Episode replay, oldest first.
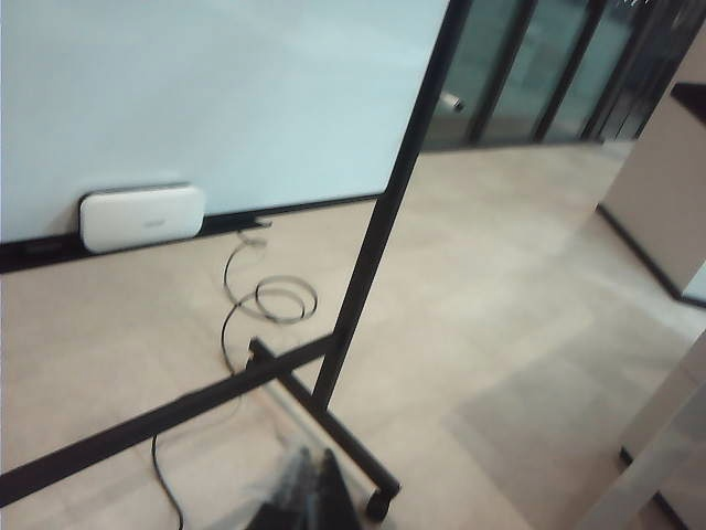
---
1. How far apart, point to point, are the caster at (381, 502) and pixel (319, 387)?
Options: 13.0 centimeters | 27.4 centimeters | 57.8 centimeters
27.4 centimeters
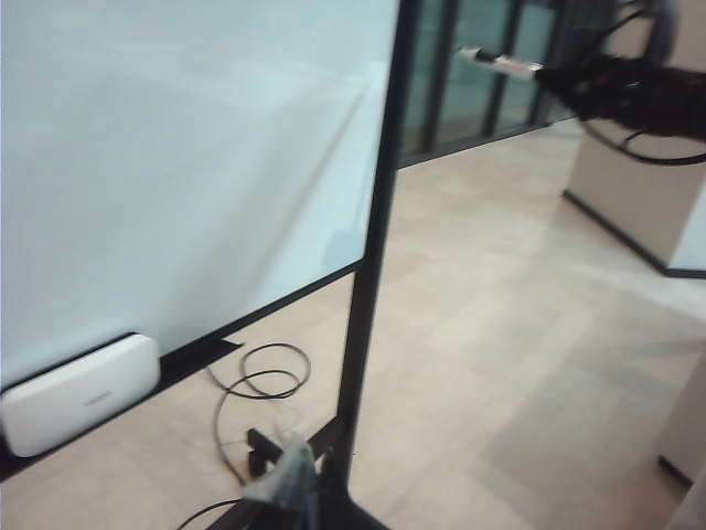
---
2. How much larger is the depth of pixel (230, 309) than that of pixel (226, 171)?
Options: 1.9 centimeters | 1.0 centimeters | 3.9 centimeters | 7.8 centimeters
7.8 centimeters
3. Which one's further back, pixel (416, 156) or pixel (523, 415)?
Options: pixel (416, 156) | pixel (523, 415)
pixel (416, 156)
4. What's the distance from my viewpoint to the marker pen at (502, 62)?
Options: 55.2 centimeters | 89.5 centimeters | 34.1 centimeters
55.2 centimeters
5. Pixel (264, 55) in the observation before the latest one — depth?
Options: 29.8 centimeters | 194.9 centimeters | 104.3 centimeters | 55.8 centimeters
55.8 centimeters
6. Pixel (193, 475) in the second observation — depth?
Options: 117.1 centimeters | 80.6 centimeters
117.1 centimeters
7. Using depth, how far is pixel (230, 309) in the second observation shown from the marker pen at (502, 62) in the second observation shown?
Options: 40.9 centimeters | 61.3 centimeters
40.9 centimeters
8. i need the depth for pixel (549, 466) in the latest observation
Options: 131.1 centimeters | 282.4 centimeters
131.1 centimeters
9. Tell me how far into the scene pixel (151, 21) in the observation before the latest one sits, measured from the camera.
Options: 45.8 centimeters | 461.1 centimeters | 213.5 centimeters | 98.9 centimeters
45.8 centimeters
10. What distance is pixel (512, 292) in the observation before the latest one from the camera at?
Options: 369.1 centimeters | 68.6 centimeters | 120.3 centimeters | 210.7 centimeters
210.7 centimeters
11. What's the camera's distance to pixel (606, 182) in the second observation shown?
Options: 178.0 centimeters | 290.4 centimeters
290.4 centimeters
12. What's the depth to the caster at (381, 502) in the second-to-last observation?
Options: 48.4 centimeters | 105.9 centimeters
105.9 centimeters
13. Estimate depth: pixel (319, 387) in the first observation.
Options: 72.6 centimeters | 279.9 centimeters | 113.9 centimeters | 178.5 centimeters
113.9 centimeters
